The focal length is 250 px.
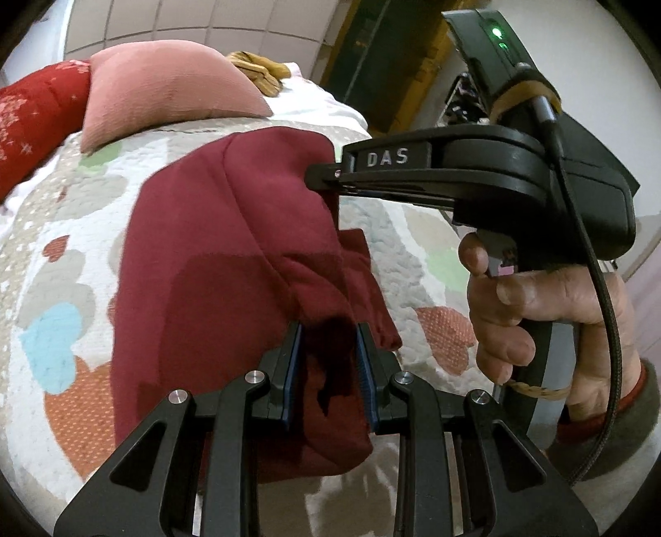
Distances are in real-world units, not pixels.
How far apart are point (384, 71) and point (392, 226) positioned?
2.943m

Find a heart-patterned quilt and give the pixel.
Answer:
[54, 248]

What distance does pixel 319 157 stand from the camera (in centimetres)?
16.5

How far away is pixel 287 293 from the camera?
0.120 metres

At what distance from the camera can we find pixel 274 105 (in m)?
0.575

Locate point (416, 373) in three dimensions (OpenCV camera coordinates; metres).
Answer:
(0.085, 0.099, 0.217)

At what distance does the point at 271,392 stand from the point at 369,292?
175 millimetres

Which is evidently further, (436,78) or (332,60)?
(332,60)

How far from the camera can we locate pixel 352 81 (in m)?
2.491

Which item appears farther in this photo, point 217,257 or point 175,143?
point 175,143

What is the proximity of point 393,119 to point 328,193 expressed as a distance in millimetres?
2762

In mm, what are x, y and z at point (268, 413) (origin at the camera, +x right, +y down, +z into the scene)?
(-17, 42, 65)

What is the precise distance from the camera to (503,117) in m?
0.060

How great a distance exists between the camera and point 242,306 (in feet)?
0.370

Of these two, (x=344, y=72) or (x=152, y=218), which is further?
(x=344, y=72)

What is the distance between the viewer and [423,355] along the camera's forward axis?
233 millimetres

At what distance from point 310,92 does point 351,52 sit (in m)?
2.309

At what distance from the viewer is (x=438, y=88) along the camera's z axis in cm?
178.9
